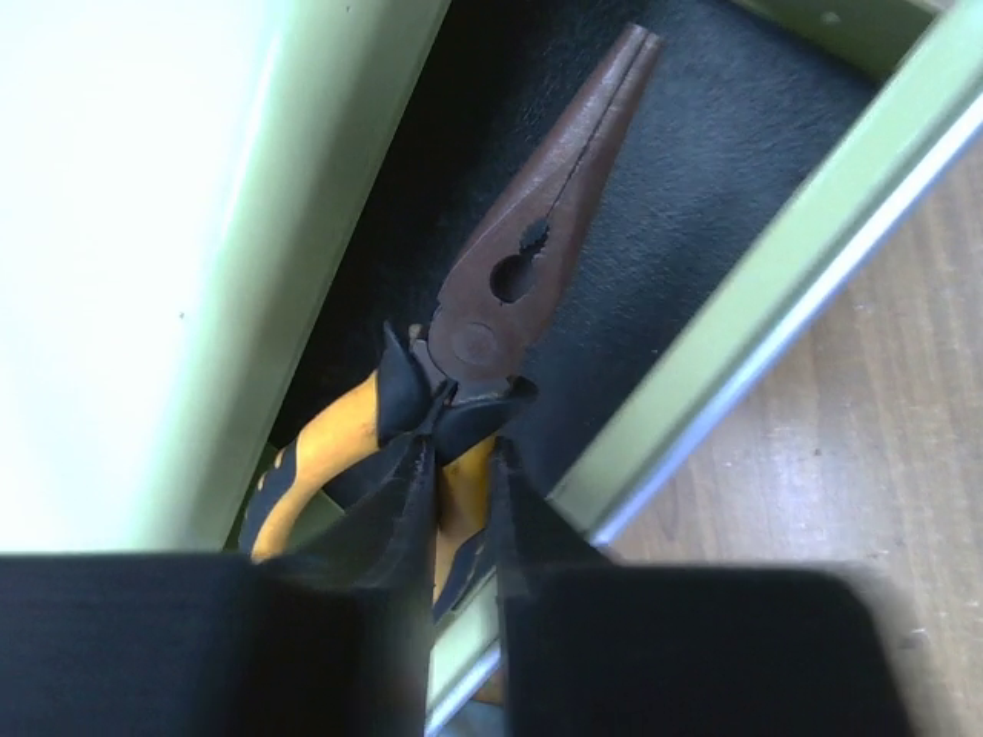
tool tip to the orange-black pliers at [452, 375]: 0.04 m.
